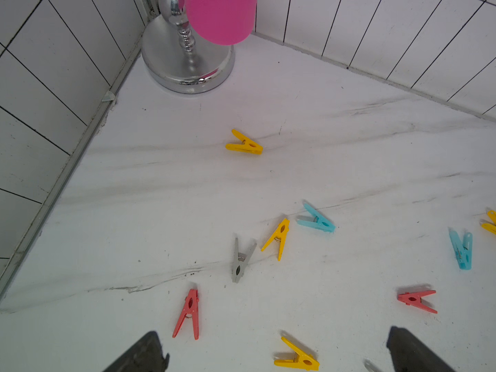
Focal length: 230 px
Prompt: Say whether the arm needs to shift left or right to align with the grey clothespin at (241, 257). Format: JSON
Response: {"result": "left"}

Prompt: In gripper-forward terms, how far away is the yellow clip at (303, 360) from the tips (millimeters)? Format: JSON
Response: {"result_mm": 118}

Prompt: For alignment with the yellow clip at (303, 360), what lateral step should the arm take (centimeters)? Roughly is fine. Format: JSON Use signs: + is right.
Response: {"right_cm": 5}

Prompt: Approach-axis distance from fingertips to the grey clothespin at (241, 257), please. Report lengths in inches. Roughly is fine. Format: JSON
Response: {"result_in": 8}

